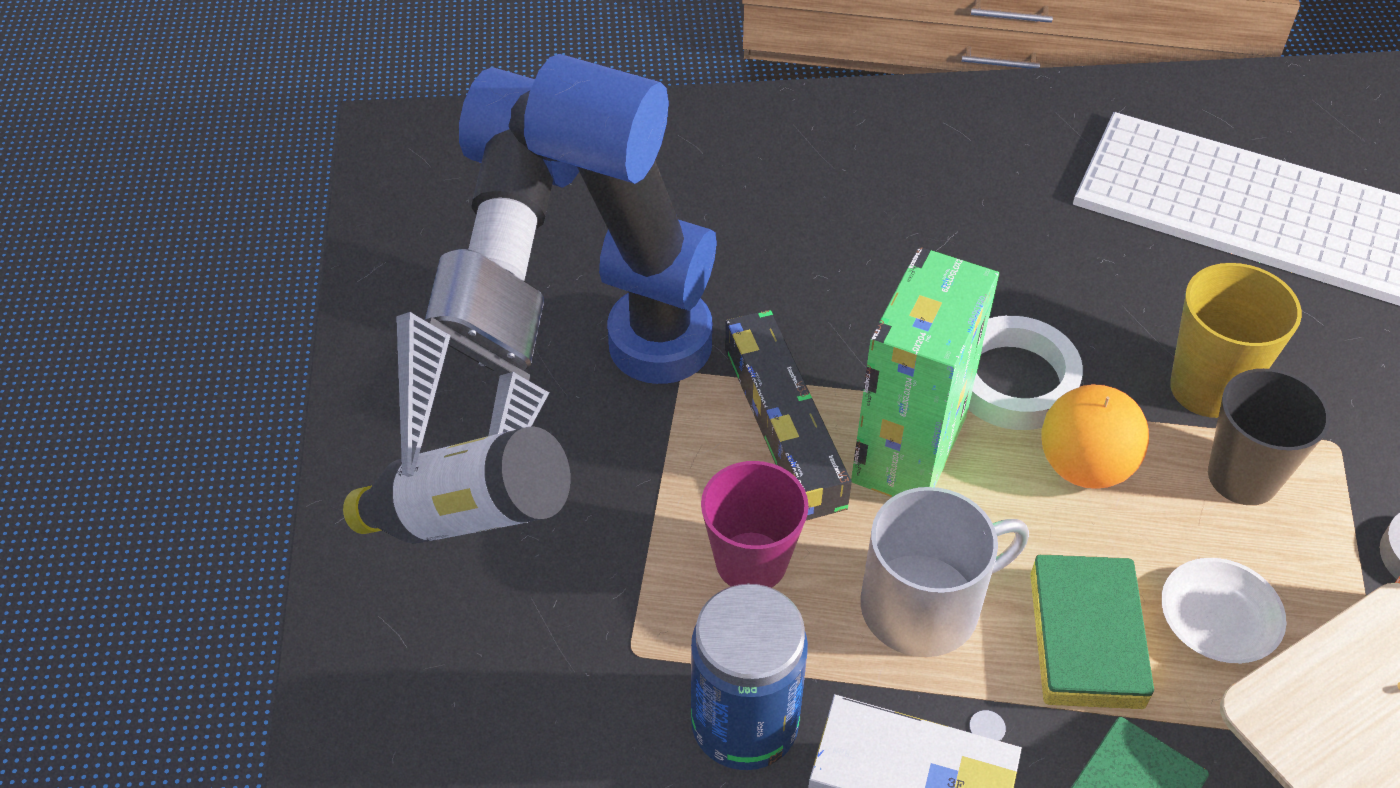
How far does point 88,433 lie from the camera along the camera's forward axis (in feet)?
7.31

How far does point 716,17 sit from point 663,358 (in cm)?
178.3

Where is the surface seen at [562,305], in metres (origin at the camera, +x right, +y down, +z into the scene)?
(-0.119, -0.077, 1.305)

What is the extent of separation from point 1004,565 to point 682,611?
0.24 meters

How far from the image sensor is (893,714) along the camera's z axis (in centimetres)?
98.2

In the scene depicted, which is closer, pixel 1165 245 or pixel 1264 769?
pixel 1264 769

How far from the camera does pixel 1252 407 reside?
117.2 cm

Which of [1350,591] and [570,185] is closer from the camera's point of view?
[1350,591]

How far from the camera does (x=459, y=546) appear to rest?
3.764 feet

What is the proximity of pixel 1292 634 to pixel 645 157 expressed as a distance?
58.5 centimetres

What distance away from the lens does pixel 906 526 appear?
1.10 metres

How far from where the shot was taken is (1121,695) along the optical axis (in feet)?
3.44

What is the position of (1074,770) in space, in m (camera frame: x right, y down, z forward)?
(0.257, 0.258, 1.034)

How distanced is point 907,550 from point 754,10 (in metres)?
1.61

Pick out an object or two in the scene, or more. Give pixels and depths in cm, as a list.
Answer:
- bowl (1223, 610): 110.9 cm

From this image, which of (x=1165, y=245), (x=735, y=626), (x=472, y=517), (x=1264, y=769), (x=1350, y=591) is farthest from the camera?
(x=1165, y=245)

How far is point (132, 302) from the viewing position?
2396mm

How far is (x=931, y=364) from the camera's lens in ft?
3.43
